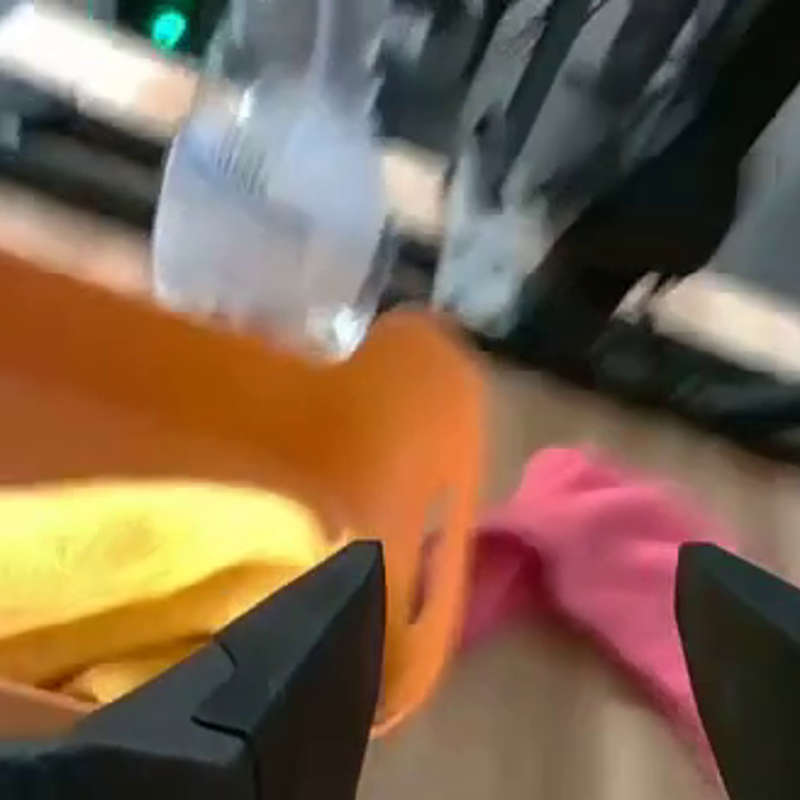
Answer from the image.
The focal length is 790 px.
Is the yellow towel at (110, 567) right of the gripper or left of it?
Left.
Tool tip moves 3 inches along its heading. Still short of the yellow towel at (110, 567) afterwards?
Yes.
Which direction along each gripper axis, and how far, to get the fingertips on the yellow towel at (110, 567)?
5.0 inches to the left, 2.7 inches down and 5.2 inches forward.
